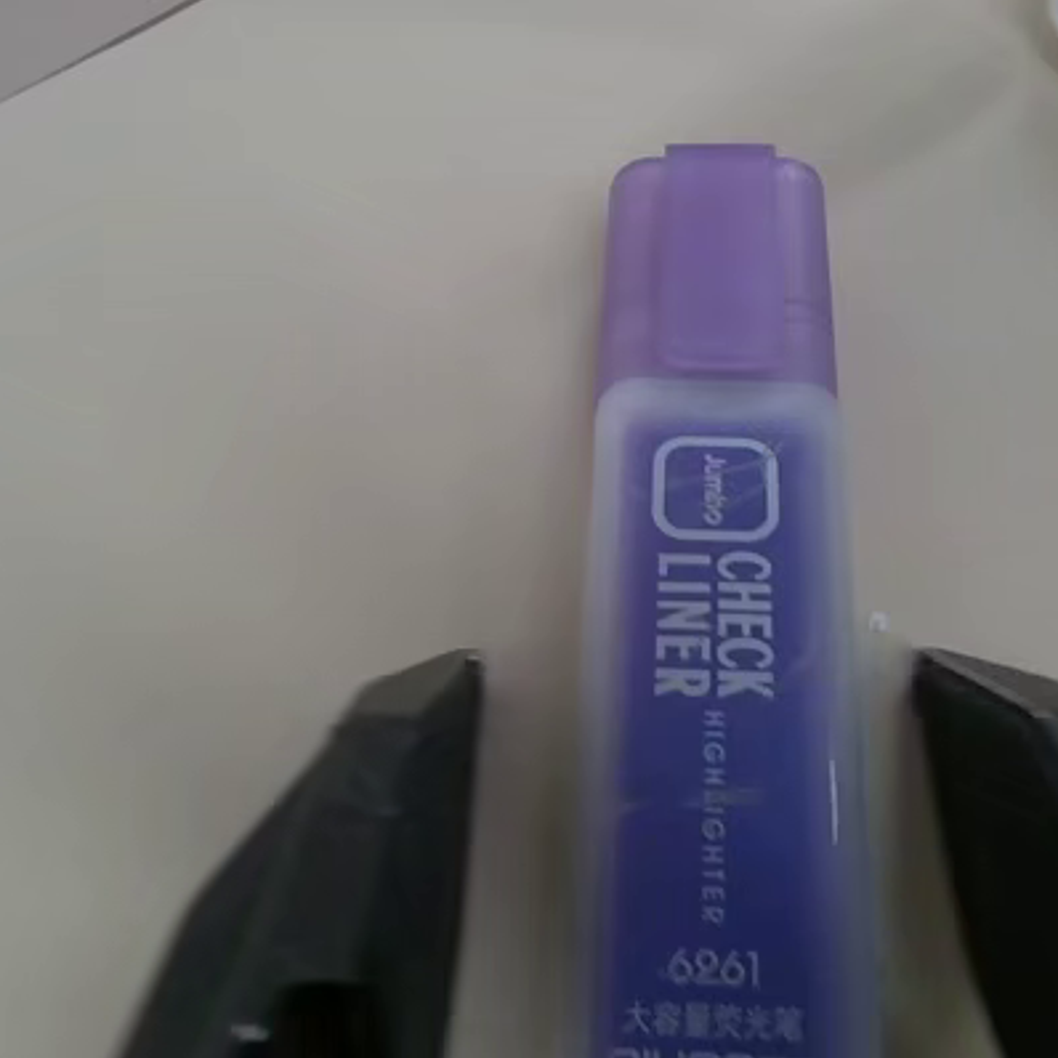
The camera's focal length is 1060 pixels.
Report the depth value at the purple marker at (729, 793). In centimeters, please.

Around 8.8 cm

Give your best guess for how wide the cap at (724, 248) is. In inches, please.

Around 1.0 in

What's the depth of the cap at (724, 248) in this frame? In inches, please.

Around 4.6 in

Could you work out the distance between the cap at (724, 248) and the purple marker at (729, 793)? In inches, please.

Around 2.5 in

